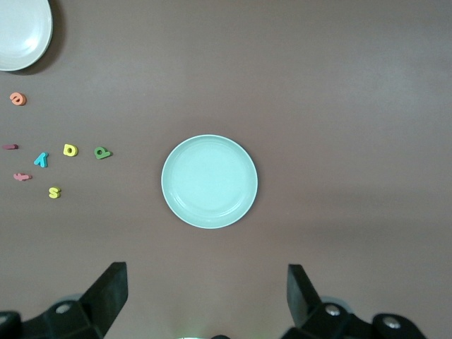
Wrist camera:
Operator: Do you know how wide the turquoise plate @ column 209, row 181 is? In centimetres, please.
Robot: about 19.8 cm
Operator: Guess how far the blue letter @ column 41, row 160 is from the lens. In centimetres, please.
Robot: about 58.7 cm
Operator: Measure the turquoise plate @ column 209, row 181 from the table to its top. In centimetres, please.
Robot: about 2.0 cm
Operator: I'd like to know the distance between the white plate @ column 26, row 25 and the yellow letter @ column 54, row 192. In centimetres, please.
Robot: about 34.2 cm
